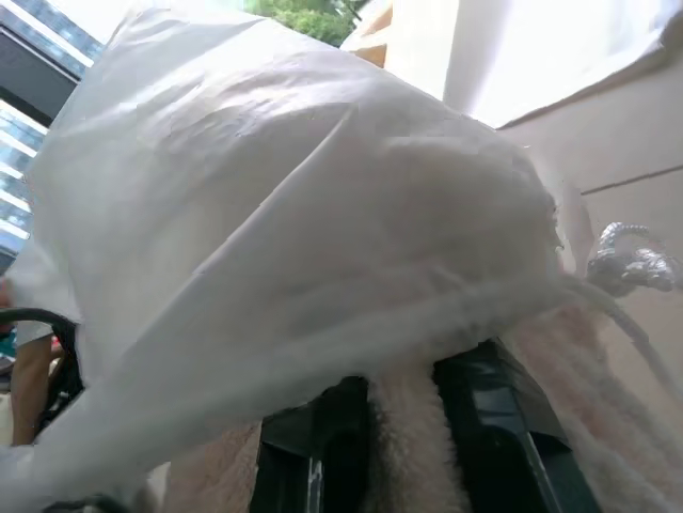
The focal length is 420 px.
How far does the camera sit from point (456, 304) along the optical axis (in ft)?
0.221

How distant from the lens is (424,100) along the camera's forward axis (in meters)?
0.085

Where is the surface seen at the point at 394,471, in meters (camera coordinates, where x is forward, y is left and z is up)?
(0.061, -0.008, -0.031)

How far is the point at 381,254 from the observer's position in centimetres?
6.8

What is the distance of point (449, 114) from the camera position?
83 mm

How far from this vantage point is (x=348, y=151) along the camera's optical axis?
0.074m

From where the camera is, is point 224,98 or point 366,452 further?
point 224,98

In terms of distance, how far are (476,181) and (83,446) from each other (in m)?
0.079

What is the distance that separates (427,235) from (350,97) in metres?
0.033

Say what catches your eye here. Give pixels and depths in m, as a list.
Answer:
- towel [411,470]: 0.061 m

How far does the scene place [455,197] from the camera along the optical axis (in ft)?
0.231

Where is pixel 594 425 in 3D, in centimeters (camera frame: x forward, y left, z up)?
(7.8, -4.8, -3.1)

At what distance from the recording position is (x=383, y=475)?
0.061 metres

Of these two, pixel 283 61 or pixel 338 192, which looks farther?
pixel 283 61

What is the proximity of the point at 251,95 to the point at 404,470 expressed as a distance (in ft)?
0.292

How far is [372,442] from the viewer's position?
0.063 metres
